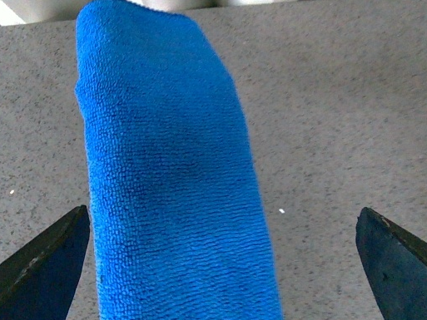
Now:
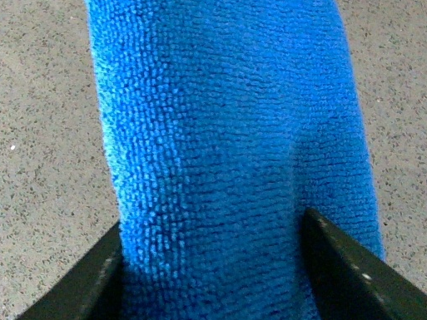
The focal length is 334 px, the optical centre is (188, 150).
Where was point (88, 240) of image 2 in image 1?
hidden
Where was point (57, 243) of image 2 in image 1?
hidden
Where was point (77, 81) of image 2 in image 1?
[65, 135]
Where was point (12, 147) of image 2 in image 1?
[11, 191]
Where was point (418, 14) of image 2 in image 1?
[324, 82]
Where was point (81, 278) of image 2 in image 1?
on the gripper
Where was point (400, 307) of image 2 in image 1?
on the gripper
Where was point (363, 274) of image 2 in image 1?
on the gripper
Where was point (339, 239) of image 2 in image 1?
on the gripper
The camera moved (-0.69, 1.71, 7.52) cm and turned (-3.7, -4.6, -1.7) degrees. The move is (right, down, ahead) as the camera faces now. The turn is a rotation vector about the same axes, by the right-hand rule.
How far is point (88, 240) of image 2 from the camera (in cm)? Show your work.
Match in image 1: hidden, so can't triangulate
Depth: about 24.6 cm
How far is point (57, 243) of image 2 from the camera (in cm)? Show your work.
Match in image 1: hidden, so can't triangulate
Depth: about 24.9 cm
